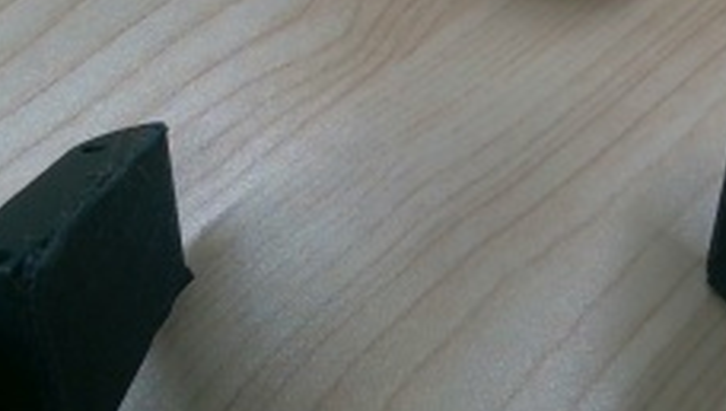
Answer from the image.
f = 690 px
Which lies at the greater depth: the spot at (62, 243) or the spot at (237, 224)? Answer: Looks like the spot at (237, 224).
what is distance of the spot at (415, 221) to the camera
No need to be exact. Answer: 4 in or so.
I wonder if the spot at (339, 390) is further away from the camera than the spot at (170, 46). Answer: nope
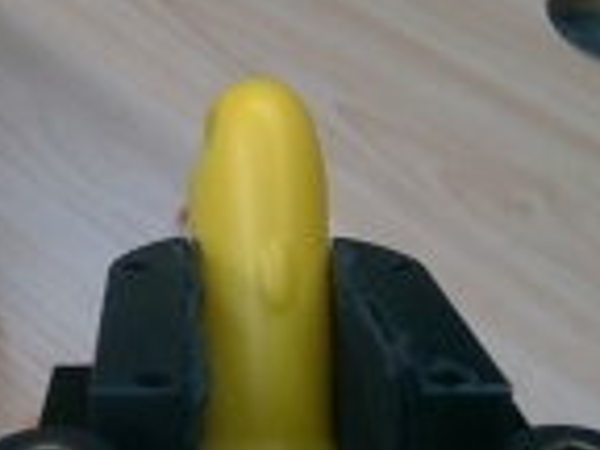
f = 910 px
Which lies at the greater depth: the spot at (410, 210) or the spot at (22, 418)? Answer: Looks like the spot at (410, 210).
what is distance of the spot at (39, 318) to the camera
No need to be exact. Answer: 9 in or so.
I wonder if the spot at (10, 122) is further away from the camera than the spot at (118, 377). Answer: yep
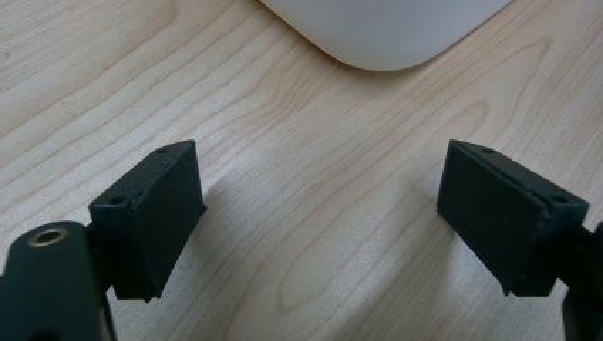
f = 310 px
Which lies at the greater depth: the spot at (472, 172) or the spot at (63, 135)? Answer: Looks like the spot at (63, 135).
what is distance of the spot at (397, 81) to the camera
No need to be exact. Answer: 5 in or so.
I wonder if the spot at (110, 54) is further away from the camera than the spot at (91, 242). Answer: yep
